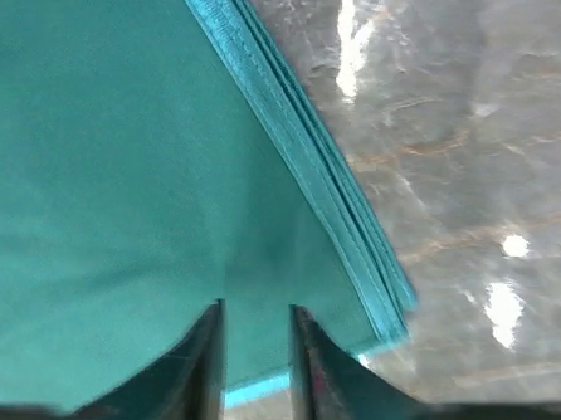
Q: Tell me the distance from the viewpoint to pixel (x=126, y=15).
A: I'd say 11.5 centimeters.
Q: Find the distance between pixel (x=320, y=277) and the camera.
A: Maybe 16.0 centimeters.
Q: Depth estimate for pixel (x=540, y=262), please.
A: Maybe 16.1 centimeters.
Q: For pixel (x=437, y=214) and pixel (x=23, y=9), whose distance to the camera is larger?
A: Pixel (x=437, y=214) is deeper.
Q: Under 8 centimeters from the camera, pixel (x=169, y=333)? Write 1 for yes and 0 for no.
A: 0
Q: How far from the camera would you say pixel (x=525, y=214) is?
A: That's 15.0 centimeters.
